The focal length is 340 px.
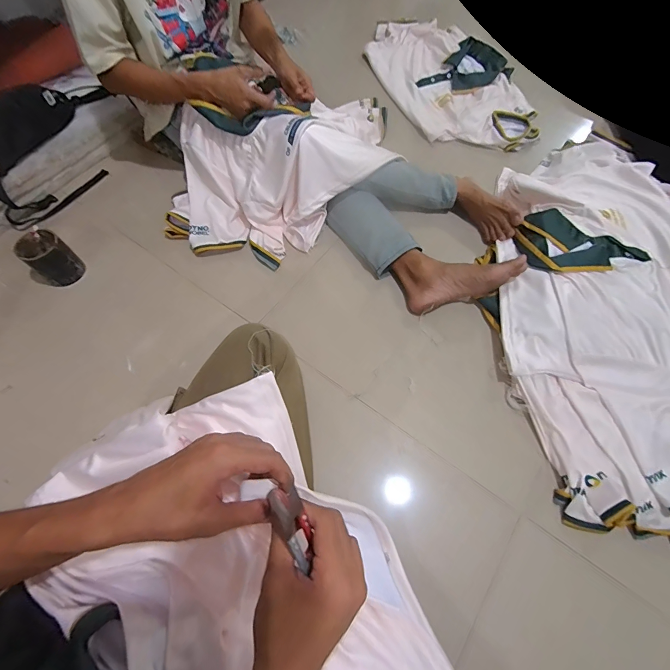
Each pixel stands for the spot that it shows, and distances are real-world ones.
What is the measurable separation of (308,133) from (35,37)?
3.204 feet

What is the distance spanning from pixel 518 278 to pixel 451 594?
59.2cm

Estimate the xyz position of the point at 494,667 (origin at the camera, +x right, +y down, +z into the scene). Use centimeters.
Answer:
(25.2, 52.6, 54.4)

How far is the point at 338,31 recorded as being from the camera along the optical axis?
1920mm

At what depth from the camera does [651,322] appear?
0.677 m

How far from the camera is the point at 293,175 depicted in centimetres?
75.5

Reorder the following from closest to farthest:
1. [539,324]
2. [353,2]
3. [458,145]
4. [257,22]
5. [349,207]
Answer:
1. [539,324]
2. [349,207]
3. [257,22]
4. [458,145]
5. [353,2]

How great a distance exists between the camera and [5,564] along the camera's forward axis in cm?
25.1

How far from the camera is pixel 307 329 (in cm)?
74.3

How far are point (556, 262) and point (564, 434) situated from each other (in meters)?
0.343

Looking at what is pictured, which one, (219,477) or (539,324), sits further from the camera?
(539,324)

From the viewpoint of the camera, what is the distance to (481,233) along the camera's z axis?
2.827 ft

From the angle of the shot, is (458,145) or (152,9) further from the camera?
(458,145)

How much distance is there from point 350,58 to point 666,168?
5.898ft

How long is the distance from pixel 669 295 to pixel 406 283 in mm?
525

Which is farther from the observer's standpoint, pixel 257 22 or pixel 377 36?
pixel 377 36

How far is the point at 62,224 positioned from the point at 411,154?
965 mm

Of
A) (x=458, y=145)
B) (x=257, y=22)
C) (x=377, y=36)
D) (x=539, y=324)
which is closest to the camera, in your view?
(x=539, y=324)

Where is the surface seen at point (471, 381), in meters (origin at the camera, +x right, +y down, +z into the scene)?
(0.274, 0.094, 0.690)

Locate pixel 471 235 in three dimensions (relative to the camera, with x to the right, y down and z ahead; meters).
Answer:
(0.345, -0.250, 0.868)

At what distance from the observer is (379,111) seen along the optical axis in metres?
1.035

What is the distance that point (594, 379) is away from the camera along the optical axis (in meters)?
0.639

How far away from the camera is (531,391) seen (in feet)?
2.124
